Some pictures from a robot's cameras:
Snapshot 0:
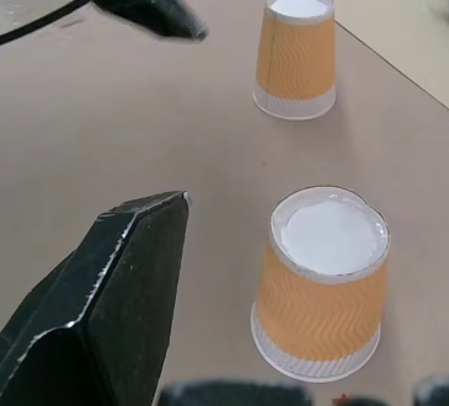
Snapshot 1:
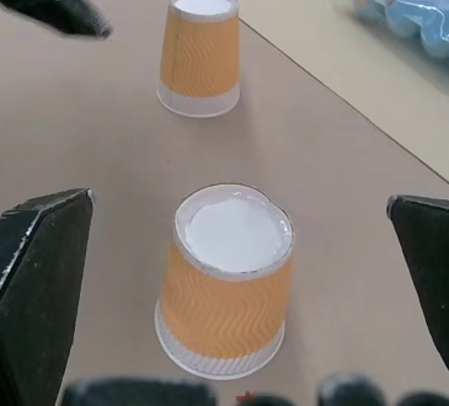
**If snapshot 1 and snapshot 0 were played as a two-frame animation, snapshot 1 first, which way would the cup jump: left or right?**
right

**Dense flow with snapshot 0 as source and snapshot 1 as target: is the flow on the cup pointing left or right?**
left

